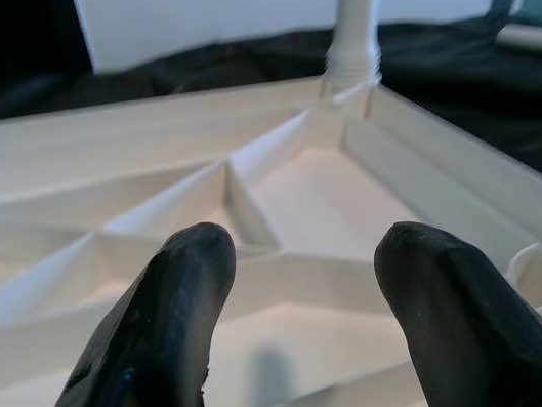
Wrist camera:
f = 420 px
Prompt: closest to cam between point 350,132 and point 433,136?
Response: Point 433,136.

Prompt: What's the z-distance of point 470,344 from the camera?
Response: 64 mm.

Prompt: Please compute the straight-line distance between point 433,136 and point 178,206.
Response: 166 mm.

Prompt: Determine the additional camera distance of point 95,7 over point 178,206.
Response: 311 mm.

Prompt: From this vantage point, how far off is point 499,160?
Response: 229 mm.

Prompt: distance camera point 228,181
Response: 251 mm.

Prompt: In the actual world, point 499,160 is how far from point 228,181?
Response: 153 mm.

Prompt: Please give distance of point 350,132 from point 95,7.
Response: 424 mm.

